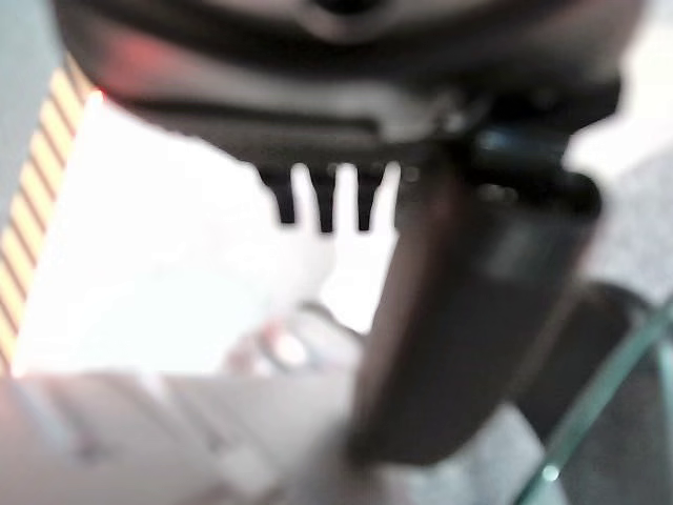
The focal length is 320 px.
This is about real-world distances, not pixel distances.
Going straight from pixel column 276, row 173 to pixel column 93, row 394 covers 88 mm.
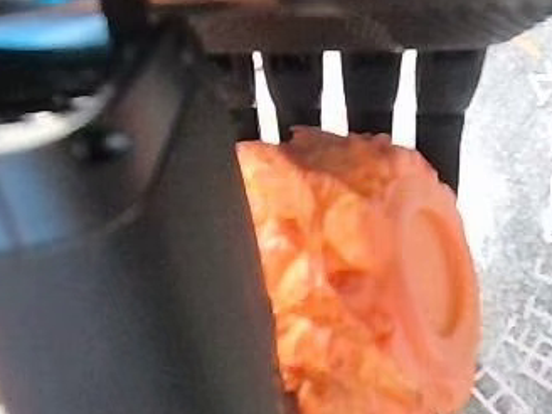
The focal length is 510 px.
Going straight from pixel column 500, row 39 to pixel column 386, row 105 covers 55 mm.
